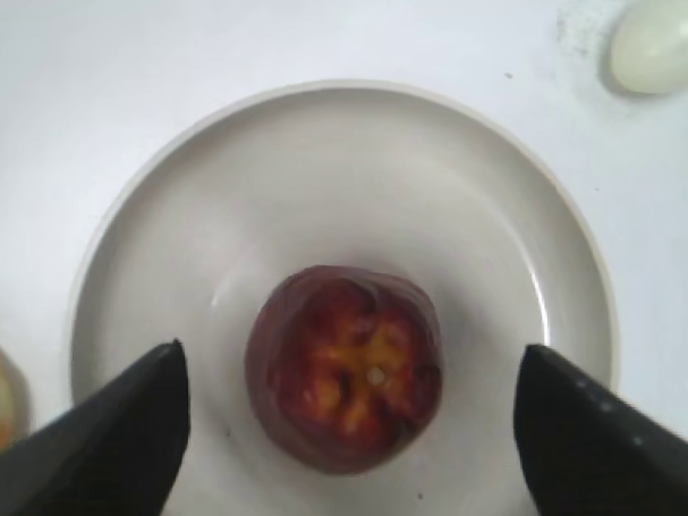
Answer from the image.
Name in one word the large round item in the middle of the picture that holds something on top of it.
Plate
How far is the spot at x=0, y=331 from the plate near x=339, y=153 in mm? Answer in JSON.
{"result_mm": 166}
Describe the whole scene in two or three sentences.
A dark red, round fruit with a shiny, yellowish-marked top sits on a pale plate on a white surface. Two black gripper fingers reach in from the lower left and lower right. A pale rounded object is partly visible in the top right corner, and part of a yellowish-orange object shows at the left edge.
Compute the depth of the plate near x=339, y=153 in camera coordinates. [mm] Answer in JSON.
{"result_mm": 258}
